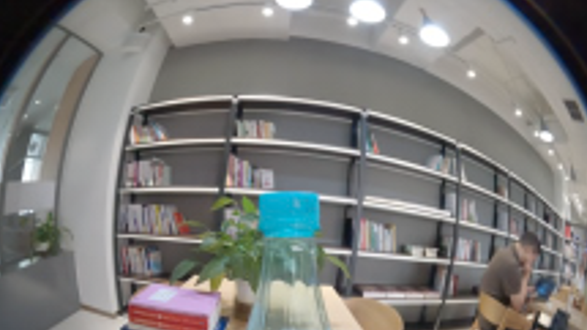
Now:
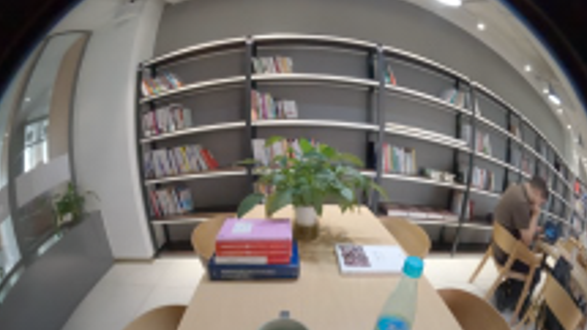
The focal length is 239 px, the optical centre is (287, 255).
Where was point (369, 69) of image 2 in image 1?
[353, 138]
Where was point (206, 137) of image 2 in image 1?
[180, 199]
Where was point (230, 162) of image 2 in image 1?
[201, 230]
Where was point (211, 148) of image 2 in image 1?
[184, 212]
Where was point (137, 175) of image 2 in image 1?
[111, 226]
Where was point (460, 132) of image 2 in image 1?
[444, 202]
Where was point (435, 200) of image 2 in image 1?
[416, 278]
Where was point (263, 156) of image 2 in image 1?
[234, 227]
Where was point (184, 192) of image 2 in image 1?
[154, 254]
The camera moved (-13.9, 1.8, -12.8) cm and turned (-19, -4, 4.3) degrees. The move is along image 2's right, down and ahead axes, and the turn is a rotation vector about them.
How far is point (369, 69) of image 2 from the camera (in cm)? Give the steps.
Match in image 1: (353, 138)
Lens distortion: too large to triangulate
Depth ≈ 159.1 cm
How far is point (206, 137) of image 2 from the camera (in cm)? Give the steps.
Match in image 1: (180, 199)
Lens distortion: too large to triangulate
Depth ≈ 198.9 cm
